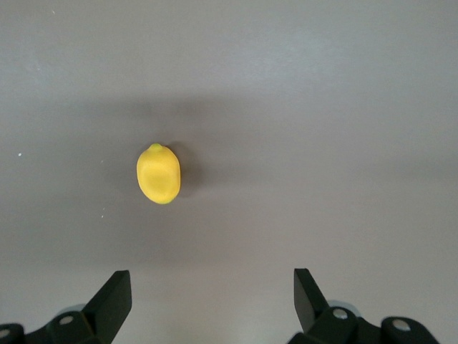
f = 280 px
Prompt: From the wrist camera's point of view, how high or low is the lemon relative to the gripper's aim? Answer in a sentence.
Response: The up/down offset of the lemon from the tool axis, in the gripper's frame, is 4.5 centimetres up.

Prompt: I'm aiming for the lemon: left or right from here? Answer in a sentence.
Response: In this image, the lemon sits on the gripper's left.

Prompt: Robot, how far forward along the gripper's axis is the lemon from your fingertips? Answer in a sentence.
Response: The lemon lies ahead of the gripper tips, along the gripper axis, by 22.4 centimetres.

